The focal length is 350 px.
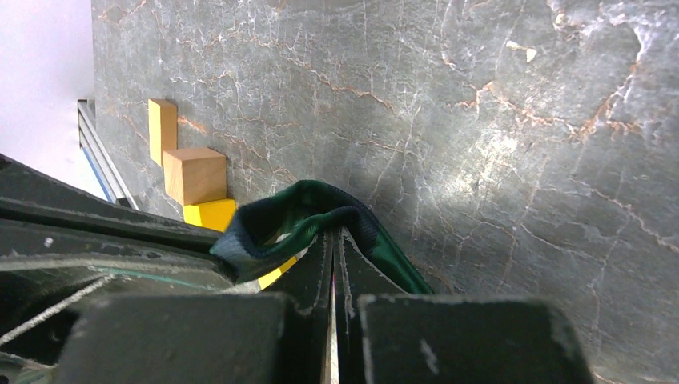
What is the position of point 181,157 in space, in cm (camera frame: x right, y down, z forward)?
(-9.6, -2.2, 21.1)

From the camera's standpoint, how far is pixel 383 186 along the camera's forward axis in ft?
0.46

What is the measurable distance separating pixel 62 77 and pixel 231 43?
1.442ft

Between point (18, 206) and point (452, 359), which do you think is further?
point (18, 206)

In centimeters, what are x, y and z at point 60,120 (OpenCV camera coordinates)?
(-41.6, -10.9, 51.5)

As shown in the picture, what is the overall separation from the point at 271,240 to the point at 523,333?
11.4cm

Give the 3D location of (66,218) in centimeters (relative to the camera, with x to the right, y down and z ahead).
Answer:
(-8.3, 0.8, 10.5)

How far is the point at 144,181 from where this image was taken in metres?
0.35

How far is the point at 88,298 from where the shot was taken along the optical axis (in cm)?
11.5

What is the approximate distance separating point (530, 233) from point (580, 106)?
0.04 m

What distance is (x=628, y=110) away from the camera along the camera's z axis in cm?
8.3

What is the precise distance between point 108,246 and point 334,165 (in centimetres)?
9.1

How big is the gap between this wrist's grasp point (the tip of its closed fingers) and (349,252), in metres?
0.04

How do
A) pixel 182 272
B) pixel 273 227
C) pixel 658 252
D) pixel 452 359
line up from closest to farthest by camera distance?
pixel 452 359 → pixel 658 252 → pixel 182 272 → pixel 273 227

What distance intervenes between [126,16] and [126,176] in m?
0.17

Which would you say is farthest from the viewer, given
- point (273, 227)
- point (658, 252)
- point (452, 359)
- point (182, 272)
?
point (273, 227)

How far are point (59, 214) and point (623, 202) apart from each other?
0.16 metres

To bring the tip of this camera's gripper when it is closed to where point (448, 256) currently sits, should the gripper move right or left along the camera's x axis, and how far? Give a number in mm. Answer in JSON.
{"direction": "right", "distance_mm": 41}

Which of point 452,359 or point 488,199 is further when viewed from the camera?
point 488,199

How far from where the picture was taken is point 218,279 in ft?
0.37

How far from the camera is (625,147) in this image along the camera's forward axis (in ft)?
0.28

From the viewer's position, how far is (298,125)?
0.17m

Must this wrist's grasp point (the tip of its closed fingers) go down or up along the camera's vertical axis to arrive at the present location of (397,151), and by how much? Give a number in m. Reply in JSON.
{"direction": "up", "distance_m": 0.033}

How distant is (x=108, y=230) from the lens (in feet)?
0.35

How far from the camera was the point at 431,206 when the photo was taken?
12.6 cm

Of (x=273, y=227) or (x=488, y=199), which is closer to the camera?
(x=488, y=199)

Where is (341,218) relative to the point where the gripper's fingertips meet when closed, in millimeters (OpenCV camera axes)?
(3, -6, -6)
